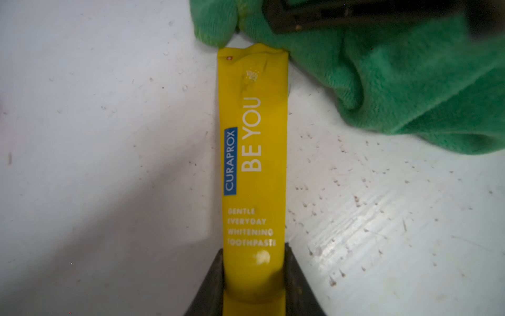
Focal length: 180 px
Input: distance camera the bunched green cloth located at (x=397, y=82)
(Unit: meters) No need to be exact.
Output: 0.07 m.
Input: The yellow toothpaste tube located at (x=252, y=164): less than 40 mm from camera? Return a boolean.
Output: False
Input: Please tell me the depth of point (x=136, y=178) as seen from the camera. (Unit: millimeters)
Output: 105 mm.
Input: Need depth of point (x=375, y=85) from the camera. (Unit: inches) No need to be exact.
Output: 3 in.
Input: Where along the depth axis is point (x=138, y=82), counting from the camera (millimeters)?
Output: 113 mm.
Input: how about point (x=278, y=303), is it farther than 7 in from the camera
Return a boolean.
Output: False
